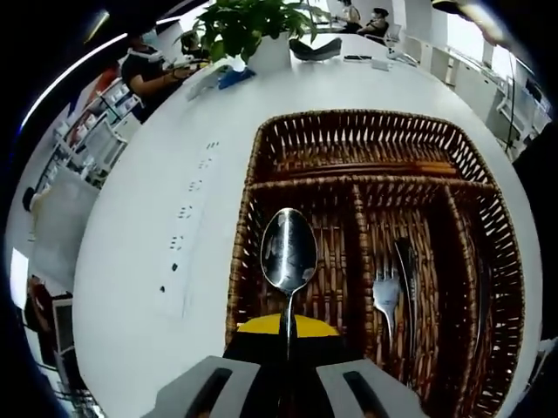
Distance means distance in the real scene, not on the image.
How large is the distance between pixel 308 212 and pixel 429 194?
0.111 metres

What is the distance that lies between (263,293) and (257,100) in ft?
1.172

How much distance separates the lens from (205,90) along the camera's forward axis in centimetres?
45.6

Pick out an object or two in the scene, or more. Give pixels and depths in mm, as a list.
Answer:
- fork [385,300]: 118 mm
- wicker tray [253,174]: 144 mm
- darker utensil [406,270]: 120 mm
- spoon [288,252]: 118 mm

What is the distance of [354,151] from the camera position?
0.620ft

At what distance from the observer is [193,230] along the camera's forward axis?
19.6 centimetres

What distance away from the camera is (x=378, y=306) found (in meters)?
0.118

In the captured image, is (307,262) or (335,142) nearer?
(307,262)

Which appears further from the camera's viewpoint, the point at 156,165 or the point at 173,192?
the point at 156,165

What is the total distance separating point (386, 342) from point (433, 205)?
123 mm

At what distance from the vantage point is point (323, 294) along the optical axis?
0.133 meters

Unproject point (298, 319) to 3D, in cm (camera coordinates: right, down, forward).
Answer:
(0.5, 5.3, 9.4)

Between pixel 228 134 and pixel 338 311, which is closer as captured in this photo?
pixel 338 311

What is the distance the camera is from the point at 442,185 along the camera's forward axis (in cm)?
10.9

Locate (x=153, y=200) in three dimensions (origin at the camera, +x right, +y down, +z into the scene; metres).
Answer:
(-0.225, -0.041, 0.245)

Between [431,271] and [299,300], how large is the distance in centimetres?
11.6

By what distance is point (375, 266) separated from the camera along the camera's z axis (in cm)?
13.2

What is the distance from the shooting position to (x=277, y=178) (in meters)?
0.188
